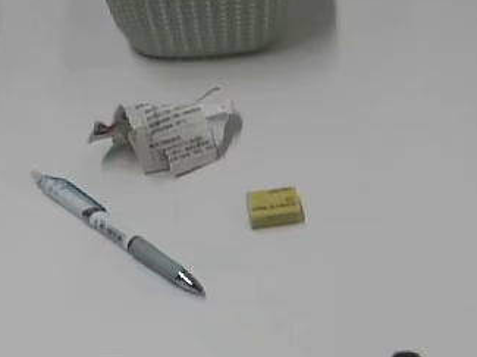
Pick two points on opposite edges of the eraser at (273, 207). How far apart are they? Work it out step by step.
Actual span ≈ 3.3 cm
Endpoints: (248, 211), (302, 204)
Span in pixels = √((302 - 248)² + (211 - 204)²) = 54 px
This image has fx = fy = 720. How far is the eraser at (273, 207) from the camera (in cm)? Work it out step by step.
Distance from the camera = focal length × actual span / span in pixels = 720 × 3.3 / 54 = 44.0 cm
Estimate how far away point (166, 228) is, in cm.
44.4
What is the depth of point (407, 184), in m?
0.459
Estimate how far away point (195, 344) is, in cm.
39.4
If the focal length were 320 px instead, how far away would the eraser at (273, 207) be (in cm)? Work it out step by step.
Distance from the camera = focal length × actual span / span in pixels = 320 × 3.3 / 54 = 19.6 cm
